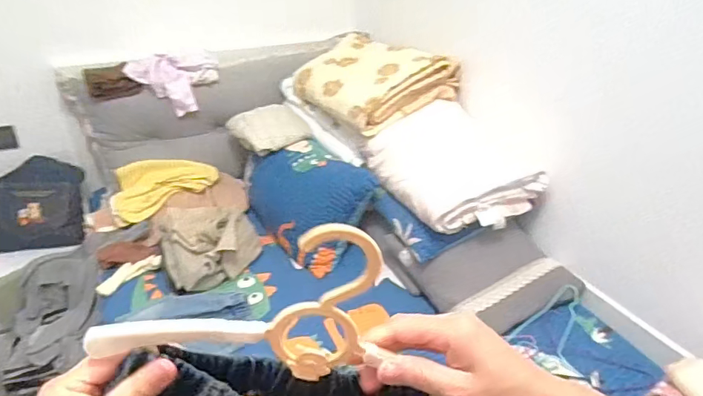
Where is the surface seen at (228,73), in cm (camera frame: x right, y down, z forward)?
(-43.8, -44.6, 170.3)

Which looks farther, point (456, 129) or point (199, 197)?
point (199, 197)

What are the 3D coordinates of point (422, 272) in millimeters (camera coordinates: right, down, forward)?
(194, 204, 1305)

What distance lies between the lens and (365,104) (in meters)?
1.37

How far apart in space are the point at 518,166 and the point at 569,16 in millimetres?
426

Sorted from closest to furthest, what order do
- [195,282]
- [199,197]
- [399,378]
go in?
[399,378]
[195,282]
[199,197]

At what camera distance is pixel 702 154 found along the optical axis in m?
0.99

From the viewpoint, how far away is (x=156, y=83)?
158.1 centimetres

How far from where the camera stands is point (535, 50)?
1.38m

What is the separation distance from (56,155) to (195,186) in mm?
625

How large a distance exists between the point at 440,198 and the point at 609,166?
0.43 m

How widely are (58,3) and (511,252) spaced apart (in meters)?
1.73

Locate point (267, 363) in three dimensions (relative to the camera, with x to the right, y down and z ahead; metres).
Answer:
(-0.058, 0.113, 0.327)

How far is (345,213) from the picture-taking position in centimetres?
140.5

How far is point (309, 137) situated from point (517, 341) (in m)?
0.91

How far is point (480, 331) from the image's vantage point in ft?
0.96

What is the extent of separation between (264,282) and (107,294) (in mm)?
445

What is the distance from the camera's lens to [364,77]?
1500 mm

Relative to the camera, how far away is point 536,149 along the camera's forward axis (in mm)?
1384

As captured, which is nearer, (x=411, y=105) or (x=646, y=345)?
(x=646, y=345)

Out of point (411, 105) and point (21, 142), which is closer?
point (411, 105)

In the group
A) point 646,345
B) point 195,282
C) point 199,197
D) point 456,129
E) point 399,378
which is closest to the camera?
point 399,378

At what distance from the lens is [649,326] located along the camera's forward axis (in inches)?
45.43
